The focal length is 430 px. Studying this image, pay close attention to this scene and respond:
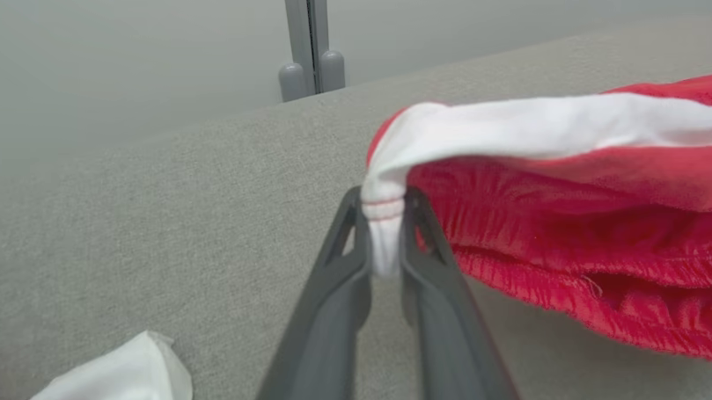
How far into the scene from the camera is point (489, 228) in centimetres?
14.2

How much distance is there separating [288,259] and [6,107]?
526 millimetres

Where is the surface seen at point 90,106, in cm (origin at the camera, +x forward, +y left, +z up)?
(60.7, 36.0, 12.7)

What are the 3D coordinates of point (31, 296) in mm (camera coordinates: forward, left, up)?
(264, 187, -56)

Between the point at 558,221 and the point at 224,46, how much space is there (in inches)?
22.47

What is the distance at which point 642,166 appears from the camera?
116 mm

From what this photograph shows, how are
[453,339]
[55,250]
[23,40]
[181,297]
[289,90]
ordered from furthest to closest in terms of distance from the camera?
[289,90], [23,40], [55,250], [181,297], [453,339]

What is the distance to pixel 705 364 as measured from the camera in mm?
213

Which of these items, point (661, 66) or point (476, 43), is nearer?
point (661, 66)

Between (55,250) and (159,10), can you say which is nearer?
(55,250)

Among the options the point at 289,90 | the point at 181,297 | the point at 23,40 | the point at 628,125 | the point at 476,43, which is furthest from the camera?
the point at 476,43

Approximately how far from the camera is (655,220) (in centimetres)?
14.7

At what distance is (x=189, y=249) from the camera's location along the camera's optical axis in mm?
280

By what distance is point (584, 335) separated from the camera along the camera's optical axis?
0.742 feet

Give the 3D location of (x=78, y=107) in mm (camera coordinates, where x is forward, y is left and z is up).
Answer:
(601, 372, 125)

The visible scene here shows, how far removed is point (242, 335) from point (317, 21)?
52.6cm

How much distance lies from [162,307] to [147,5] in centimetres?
43.9

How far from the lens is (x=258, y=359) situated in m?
0.229

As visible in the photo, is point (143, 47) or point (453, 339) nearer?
point (453, 339)

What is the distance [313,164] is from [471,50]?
56.9 cm

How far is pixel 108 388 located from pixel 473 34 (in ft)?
2.441

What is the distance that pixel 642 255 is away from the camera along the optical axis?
146mm

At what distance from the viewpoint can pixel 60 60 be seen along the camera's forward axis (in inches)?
21.62
